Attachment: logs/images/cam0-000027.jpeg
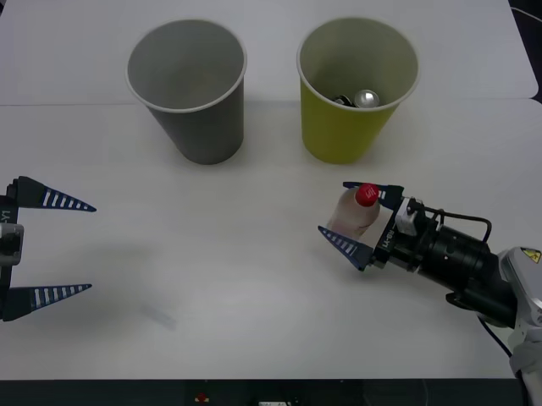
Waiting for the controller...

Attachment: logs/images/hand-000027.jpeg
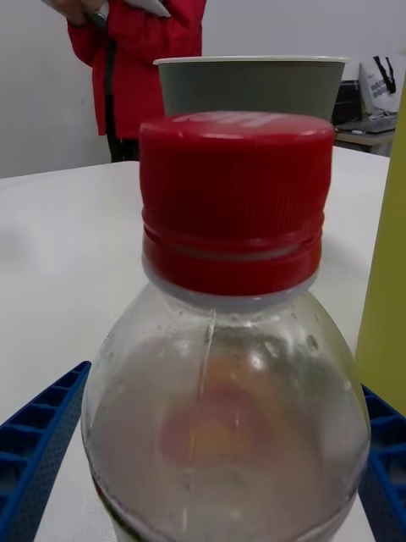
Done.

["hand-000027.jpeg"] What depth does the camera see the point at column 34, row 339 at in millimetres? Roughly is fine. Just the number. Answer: 302
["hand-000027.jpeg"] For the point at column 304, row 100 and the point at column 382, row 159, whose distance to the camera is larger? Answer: point at column 382, row 159
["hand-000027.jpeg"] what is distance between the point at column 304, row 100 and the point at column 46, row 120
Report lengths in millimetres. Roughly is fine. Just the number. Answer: 1539
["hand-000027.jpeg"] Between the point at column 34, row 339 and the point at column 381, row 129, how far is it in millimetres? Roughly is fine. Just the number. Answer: 1976
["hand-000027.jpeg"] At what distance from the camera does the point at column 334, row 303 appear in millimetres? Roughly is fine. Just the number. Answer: 361
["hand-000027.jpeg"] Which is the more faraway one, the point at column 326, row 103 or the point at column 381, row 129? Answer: point at column 381, row 129
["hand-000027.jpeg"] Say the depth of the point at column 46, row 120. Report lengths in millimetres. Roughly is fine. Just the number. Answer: 1501
